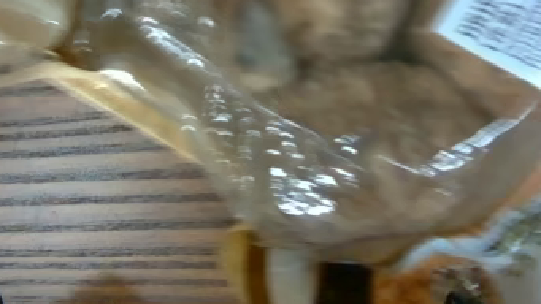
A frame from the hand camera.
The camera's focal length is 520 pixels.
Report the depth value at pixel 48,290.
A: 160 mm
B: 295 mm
A

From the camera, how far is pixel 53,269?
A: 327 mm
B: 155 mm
B

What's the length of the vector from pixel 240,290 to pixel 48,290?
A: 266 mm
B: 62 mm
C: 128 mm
B

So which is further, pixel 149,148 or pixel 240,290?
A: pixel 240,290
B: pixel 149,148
A

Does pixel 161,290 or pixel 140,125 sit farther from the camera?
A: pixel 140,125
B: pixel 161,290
B

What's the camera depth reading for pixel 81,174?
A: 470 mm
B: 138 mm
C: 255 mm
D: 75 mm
B

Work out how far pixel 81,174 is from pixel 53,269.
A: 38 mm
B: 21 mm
A

